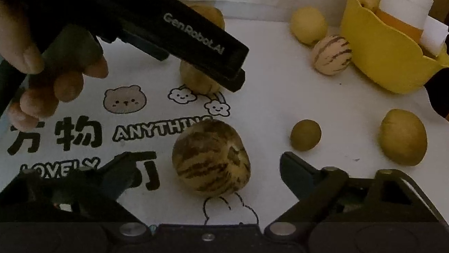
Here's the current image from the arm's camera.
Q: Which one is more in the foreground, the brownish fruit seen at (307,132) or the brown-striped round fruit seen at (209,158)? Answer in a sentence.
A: Between the brownish fruit seen at (307,132) and the brown-striped round fruit seen at (209,158), the one that comes first in depth is the brown-striped round fruit.
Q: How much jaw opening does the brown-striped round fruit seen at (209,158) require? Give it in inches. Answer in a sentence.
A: The real-world width of the brown-striped round fruit seen at (209,158) is close to 1.8 inches.
